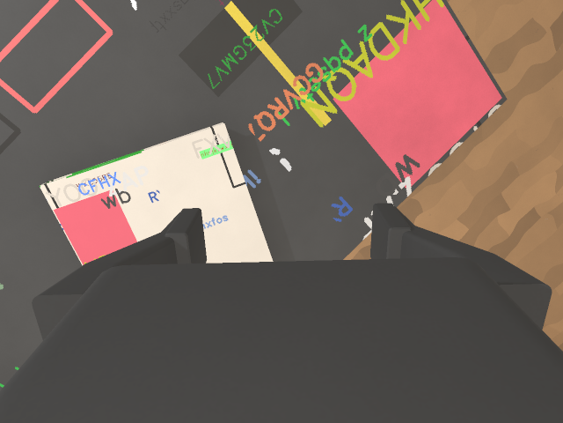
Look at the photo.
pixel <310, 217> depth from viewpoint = 29.6 cm
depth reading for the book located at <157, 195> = 25.3 cm
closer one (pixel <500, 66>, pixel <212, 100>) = Pixel <212, 100>
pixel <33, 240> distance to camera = 25.6 cm
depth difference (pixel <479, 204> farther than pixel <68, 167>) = 7.8 cm
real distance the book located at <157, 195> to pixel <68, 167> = 5.9 cm
